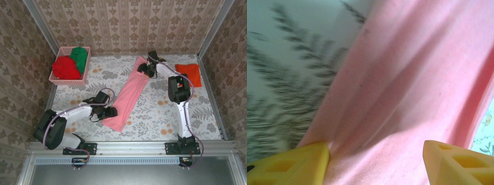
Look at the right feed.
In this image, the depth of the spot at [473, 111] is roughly 14.5 centimetres.
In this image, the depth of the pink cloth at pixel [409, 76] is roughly 10.1 centimetres.
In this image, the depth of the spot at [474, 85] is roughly 13.4 centimetres.
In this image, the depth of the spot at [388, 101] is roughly 9.9 centimetres.
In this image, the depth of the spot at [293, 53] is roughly 7.0 centimetres.
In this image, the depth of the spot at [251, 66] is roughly 6.5 centimetres.
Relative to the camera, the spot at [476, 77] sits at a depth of 13.1 centimetres.
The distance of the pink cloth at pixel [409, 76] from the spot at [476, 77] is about 7.4 centimetres.
